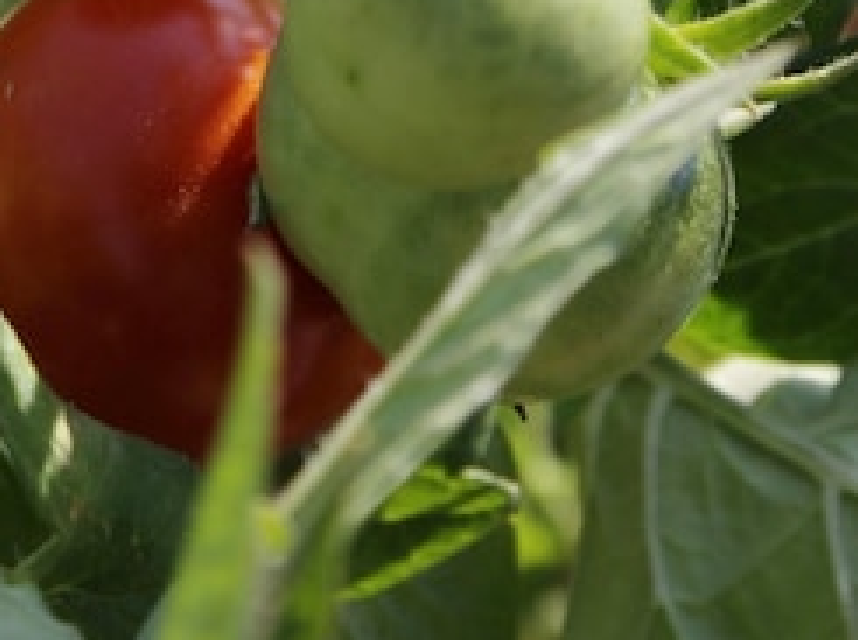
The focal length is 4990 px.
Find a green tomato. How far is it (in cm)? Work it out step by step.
Pixel: (443, 229)
Endpoints: (267, 204), (702, 299)
Apparent size = √((702 - 267)² + (299 - 204)²) = 445 px
Actual size ≈ 3.4 cm
Depth = focal length · actual size / apparent size = 4990 · 3.4 / 445 = 38.1 cm
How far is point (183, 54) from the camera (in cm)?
42.9
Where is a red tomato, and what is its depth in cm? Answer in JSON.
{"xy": [134, 197], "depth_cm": 42.7}
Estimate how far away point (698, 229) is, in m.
0.380
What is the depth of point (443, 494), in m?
0.395
